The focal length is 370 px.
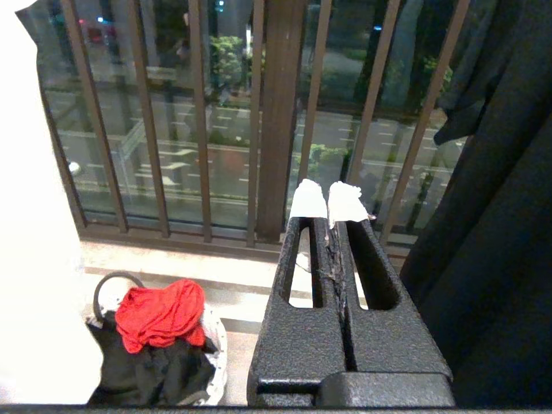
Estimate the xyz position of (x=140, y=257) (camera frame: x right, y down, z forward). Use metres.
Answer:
(-0.407, 0.151, 1.129)

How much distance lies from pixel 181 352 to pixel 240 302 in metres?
0.268

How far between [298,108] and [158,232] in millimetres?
599

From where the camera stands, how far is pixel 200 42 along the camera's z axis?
0.792 m

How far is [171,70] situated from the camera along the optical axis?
84.4cm

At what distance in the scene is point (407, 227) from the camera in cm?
104.5

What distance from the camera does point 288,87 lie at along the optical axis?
81.4 cm

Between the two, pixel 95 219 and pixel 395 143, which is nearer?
pixel 395 143

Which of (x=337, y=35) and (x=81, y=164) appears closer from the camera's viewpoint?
(x=337, y=35)

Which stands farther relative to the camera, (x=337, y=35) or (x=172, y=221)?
(x=172, y=221)

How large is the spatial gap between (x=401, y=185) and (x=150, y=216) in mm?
735

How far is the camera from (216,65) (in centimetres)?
82.3

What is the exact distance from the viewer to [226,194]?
1.057 metres

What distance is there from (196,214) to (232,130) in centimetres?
31.1

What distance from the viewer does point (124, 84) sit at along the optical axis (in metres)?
0.885

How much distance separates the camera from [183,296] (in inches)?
36.61

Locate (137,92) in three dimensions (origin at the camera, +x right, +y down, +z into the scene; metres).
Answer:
(-0.332, -0.273, 0.898)

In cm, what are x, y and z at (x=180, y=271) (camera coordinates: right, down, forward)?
(-28.1, 18.9, 110.4)

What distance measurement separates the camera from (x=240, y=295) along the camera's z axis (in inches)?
43.75

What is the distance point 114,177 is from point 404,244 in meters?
0.855

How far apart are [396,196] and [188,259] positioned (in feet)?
2.052
